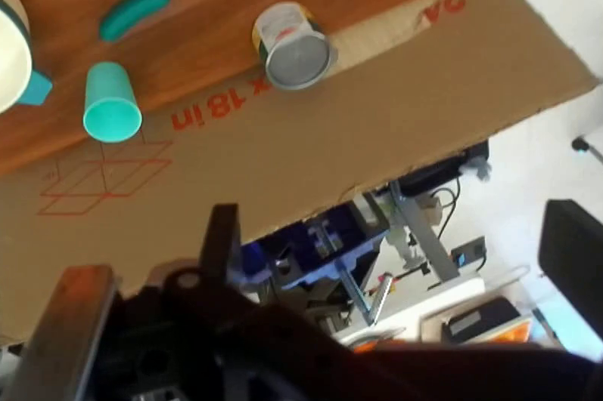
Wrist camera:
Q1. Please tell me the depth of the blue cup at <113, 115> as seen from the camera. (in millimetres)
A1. The depth is 484 millimetres.

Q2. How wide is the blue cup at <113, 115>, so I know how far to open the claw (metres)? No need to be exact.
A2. My estimate is 0.04 metres.

